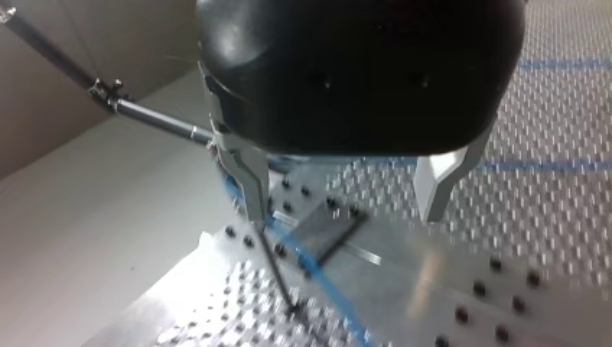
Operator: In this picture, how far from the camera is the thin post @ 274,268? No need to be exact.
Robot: 0.3 m
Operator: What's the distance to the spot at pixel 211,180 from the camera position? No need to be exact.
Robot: 1.8 m
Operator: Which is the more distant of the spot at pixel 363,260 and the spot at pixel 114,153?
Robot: the spot at pixel 114,153
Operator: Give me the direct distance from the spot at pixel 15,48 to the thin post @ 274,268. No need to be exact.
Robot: 2.3 m
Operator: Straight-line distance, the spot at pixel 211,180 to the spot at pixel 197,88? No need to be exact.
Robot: 1.0 m
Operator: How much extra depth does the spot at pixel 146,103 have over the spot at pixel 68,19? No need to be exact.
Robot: 0.3 m
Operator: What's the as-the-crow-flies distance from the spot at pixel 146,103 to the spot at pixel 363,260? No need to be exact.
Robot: 2.4 m
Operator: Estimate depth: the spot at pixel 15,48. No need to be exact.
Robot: 2.1 m
